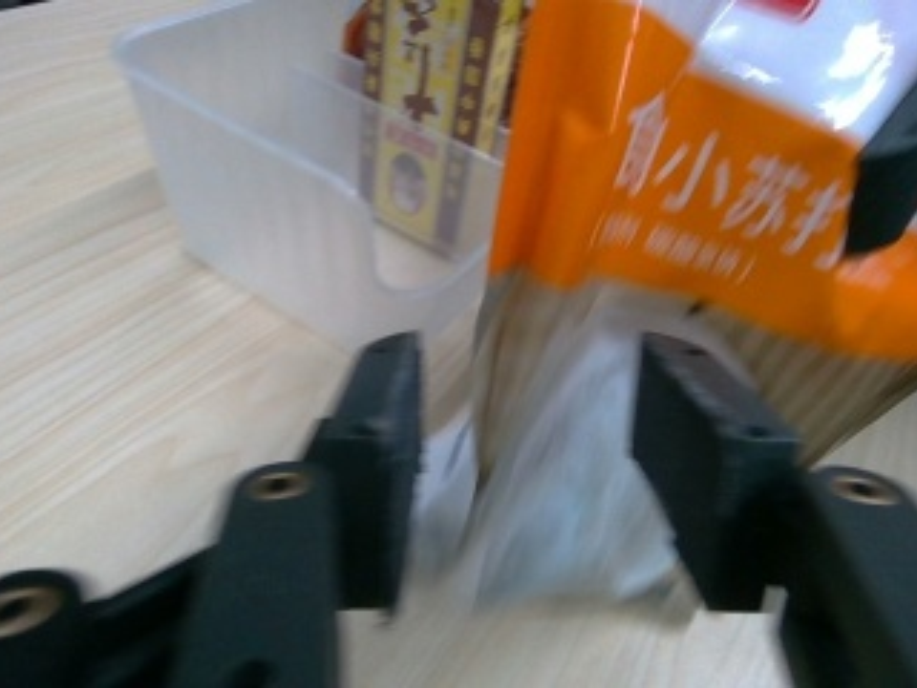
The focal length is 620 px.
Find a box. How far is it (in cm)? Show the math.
Position in the image: (245, 84)
Endpoints: (204, 260), (370, 101)
Size in pixels = √((370 − 204)² + (260 − 101)²) = 230 px
Physical size ≈ 10.3 cm
Distance = focal length × physical size / size in pixels = 620 × 10.3 / 230 = 27.8 cm
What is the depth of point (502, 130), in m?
0.277
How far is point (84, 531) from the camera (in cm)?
19.4
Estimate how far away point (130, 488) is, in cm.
20.5
